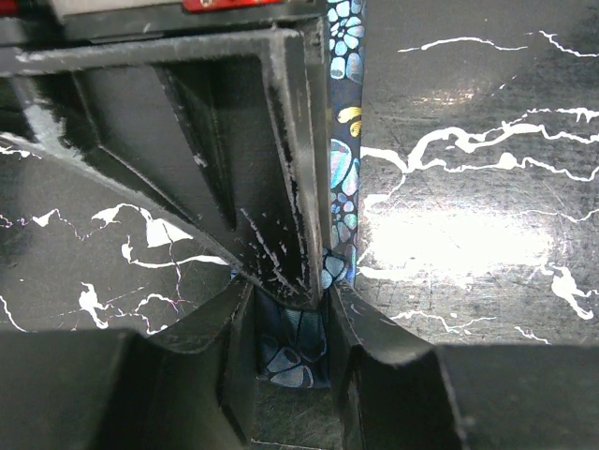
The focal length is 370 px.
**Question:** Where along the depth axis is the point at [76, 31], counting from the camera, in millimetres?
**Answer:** 68 millimetres

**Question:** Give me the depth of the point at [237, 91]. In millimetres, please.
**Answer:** 74 millimetres

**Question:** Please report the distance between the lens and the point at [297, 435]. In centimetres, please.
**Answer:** 15.7 centimetres

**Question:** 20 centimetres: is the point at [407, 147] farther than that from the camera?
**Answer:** no

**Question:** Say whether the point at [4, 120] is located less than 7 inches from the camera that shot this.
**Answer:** yes

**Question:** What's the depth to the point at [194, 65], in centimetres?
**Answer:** 7.0 centimetres

